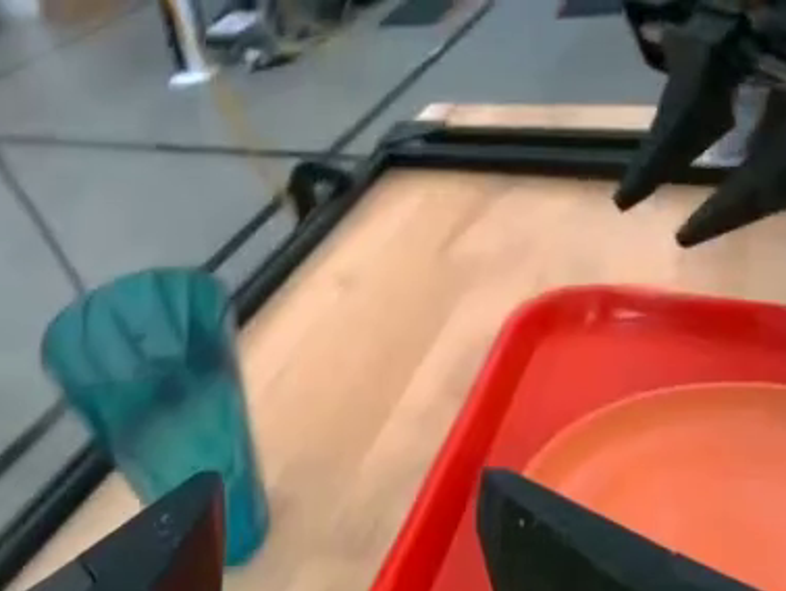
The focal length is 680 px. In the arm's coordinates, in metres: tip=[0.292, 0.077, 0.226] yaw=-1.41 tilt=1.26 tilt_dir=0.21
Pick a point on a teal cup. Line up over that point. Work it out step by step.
Teal cup: pixel (138, 340)
Going straight down, the gripper lands: below the picture
Error right in the picture: about -0.111 m
Error up in the picture: about 0.218 m
Picture right, in the arm's axes = (cos(yaw), sin(yaw)) = (cos(-1.41), sin(-1.41)) = (0.160, -0.987)
Picture up, in the arm's axes = (-sin(yaw), cos(yaw)) = (0.987, 0.160)
Move = error right * picture right + error up * picture up = -0.111 * (0.160, -0.987) + 0.218 * (0.987, 0.160) = (0.197, 0.144) m
Goal = tip + move = (0.292, 0.077) + (0.197, 0.144) = (0.489, 0.221) m
Distance to move = sqrt(0.197^2 + 0.144^2) = 0.244 m
Lined up to begin with (within 0.02 m)? 0.244 >= 0.02, so no
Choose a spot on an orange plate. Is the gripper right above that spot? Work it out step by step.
Orange plate: pixel (780, 479)
Going straight down, the gripper lands: below the picture
Error right in the picture: about 0.216 m
Error up in the picture: about 0.174 m
Picture right, in the arm's axes = (cos(yaw), sin(yaw)) = (cos(-1.41), sin(-1.41)) = (0.160, -0.987)
Picture up, in the arm's axes = (-sin(yaw), cos(yaw)) = (0.987, 0.160)
Move = error right * picture right + error up * picture up = 0.216 * (0.160, -0.987) + 0.174 * (0.987, 0.160) = (0.206, -0.185) m
Goal = tip + move = (0.292, 0.077) + (0.206, -0.185) = (0.498, -0.108) m
Distance to move = sqrt(0.206^2 + (-0.185)^2) = 0.277 m
Lined up (within 0.02 m)? 0.277 >= 0.02, so no
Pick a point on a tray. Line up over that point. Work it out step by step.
Tray: pixel (595, 344)
Going straight down, the gripper lands: below the picture
Error right in the picture: about 0.168 m
Error up in the picture: about 0.316 m
Picture right, in the arm's axes = (cos(yaw), sin(yaw)) = (cos(-1.41), sin(-1.41)) = (0.160, -0.987)
Picture up, in the arm's axes = (-sin(yaw), cos(yaw)) = (0.987, 0.160)
Move = error right * picture right + error up * picture up = 0.168 * (0.160, -0.987) + 0.316 * (0.987, 0.160) = (0.339, -0.115) m
Goal = tip + move = (0.292, 0.077) + (0.339, -0.115) = (0.631, -0.038) m
Distance to move = sqrt(0.339^2 + (-0.115)^2) = 0.358 m
Lined up to begin with (within 0.02 m)? 0.358 >= 0.02, so no
